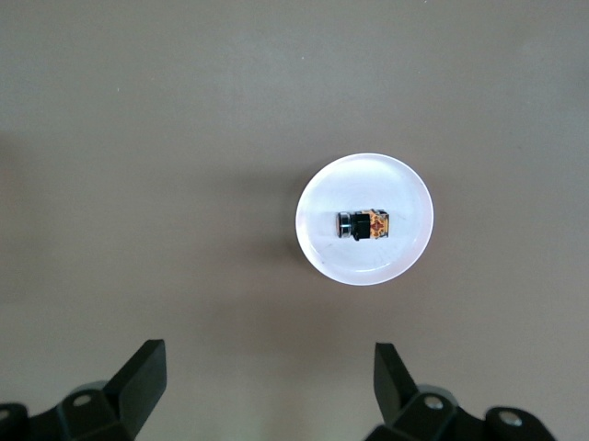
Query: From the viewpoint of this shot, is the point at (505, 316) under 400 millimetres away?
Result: No
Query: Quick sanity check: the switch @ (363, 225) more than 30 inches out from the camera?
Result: No
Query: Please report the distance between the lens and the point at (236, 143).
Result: It's roughly 47.2 centimetres from the lens.
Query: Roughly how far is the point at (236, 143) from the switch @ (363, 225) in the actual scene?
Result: My estimate is 19.9 centimetres.
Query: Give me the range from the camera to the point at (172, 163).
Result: 48.0 centimetres from the camera.
